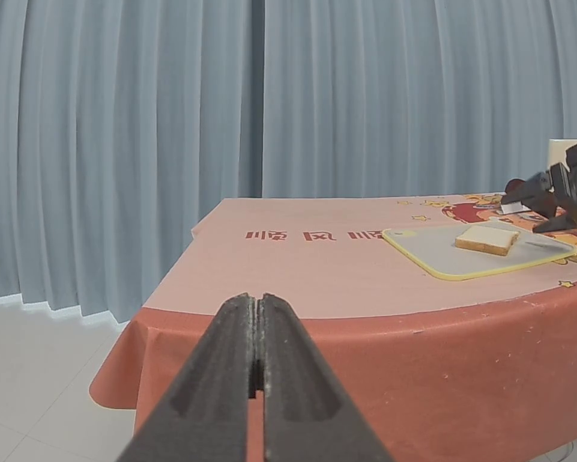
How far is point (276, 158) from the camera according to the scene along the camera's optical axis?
4.103 feet

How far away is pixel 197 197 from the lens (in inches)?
49.63

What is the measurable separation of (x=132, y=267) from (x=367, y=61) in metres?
1.406

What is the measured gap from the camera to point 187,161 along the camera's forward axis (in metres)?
1.232

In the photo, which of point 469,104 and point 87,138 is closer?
point 87,138

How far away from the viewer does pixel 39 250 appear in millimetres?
1331

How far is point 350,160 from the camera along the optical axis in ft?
4.311

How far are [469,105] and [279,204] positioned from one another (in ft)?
3.714

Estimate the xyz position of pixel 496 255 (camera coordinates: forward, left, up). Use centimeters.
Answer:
(40.2, -28.3, -4.7)

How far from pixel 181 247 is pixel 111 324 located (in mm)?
596

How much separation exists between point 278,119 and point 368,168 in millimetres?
434

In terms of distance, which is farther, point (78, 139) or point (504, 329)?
point (78, 139)

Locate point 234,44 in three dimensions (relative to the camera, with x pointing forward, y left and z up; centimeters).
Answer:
(111.0, 21.1, 75.4)

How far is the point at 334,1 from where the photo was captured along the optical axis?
1.119m

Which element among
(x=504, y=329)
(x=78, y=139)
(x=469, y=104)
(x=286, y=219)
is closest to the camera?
(x=504, y=329)

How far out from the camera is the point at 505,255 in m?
0.397

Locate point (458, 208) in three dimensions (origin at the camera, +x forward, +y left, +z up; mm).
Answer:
(702, -396, 36)

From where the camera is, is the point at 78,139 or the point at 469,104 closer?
the point at 78,139

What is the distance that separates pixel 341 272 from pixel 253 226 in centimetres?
22.6

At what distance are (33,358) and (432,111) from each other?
204.5 centimetres

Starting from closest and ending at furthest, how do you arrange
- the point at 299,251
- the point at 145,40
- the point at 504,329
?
1. the point at 504,329
2. the point at 299,251
3. the point at 145,40

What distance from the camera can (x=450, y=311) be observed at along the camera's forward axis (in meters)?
0.289

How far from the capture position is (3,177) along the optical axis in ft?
3.959
